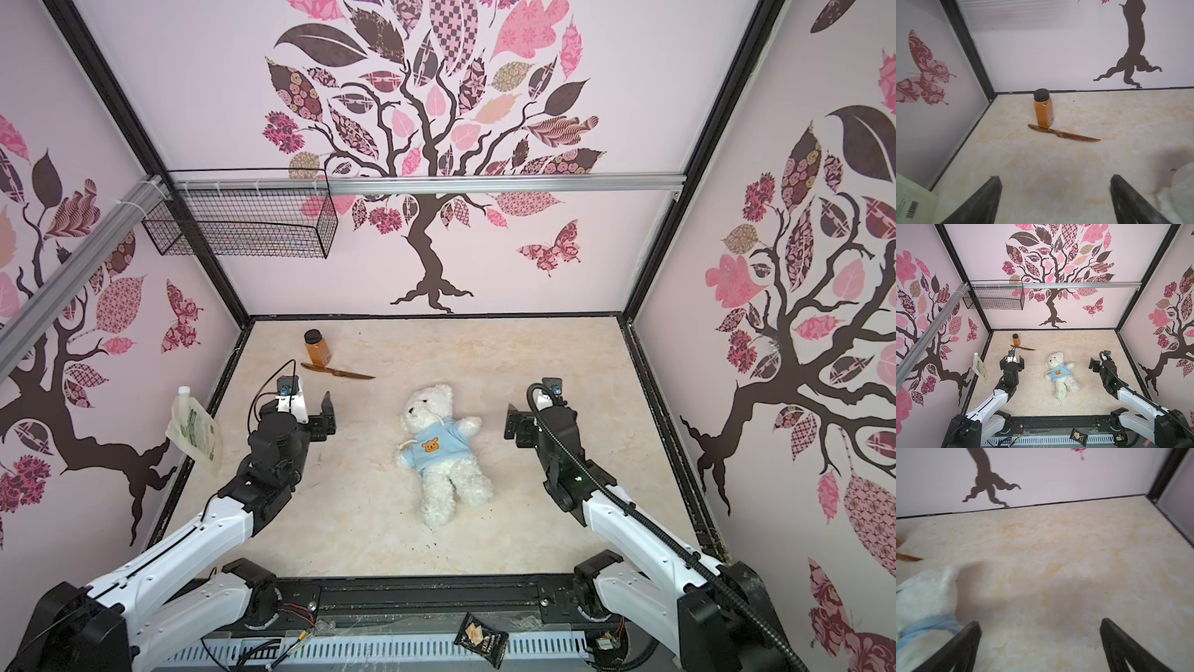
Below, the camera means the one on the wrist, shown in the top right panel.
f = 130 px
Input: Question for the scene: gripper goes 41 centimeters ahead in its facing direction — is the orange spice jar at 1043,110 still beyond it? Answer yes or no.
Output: no
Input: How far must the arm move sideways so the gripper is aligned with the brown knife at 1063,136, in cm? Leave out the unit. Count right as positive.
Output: 3.1
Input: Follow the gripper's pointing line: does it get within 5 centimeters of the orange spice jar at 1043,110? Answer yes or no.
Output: no
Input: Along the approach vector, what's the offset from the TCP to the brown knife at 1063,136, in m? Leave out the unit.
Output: 0.235
